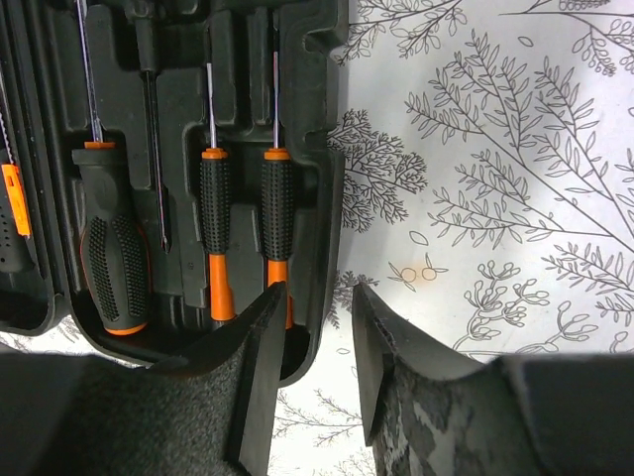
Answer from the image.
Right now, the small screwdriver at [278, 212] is 0.036 m from the gripper tips.
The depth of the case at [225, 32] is 0.149 m.
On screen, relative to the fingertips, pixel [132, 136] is higher.
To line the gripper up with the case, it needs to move 0.036 m left.
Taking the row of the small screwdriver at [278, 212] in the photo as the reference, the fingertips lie below it.
